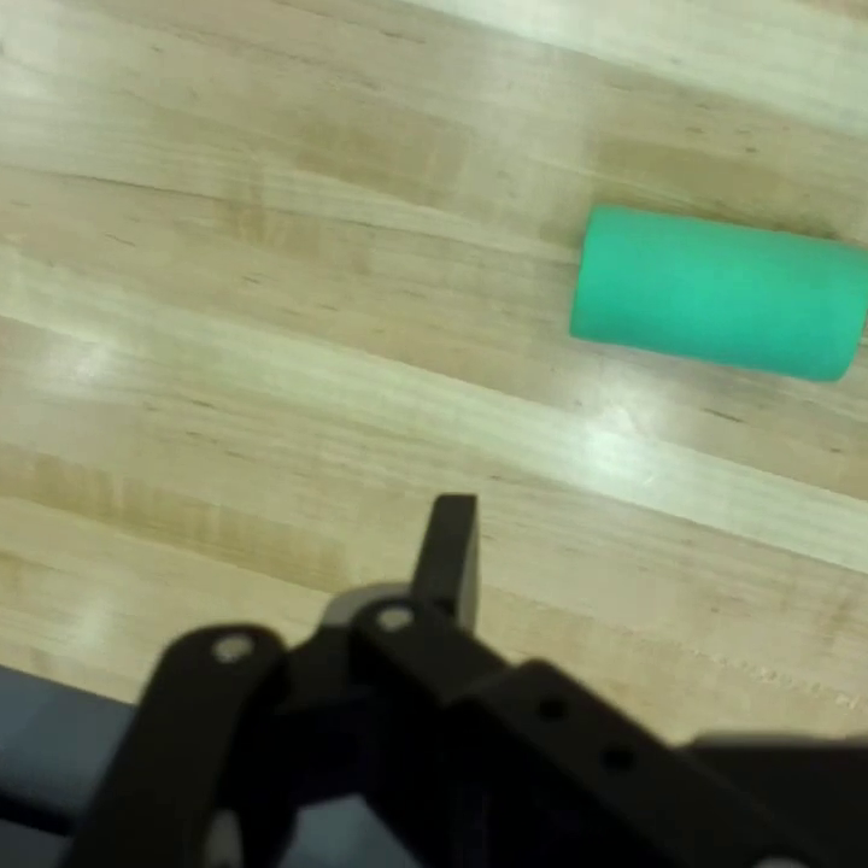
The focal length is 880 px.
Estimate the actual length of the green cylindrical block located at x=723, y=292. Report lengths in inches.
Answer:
Roughly 2.9 inches at its longest.
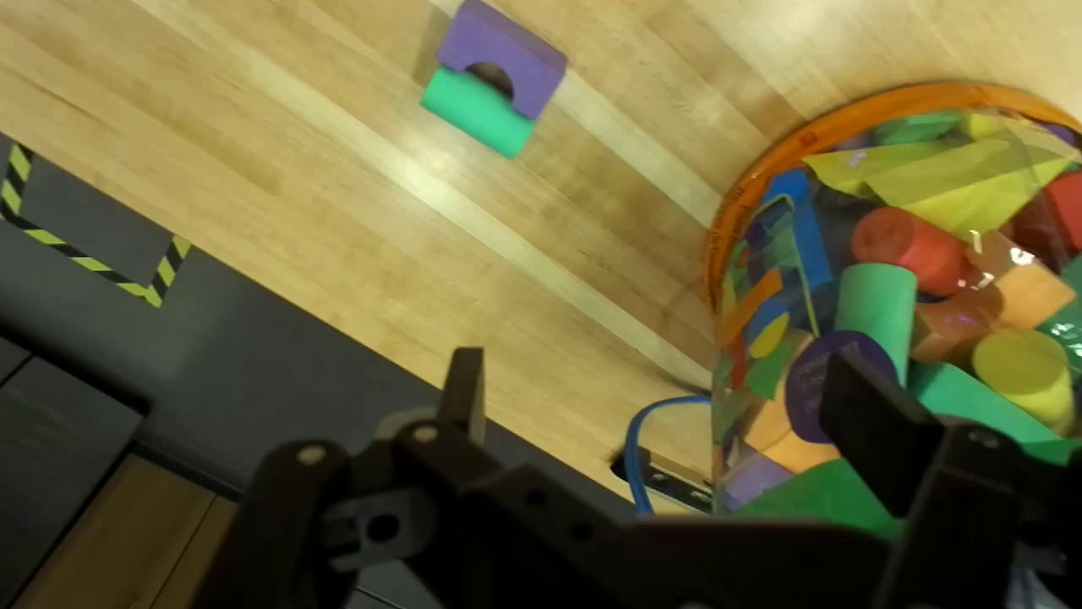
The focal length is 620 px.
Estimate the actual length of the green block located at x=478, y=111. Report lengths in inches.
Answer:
Roughly 2.9 inches at its longest.
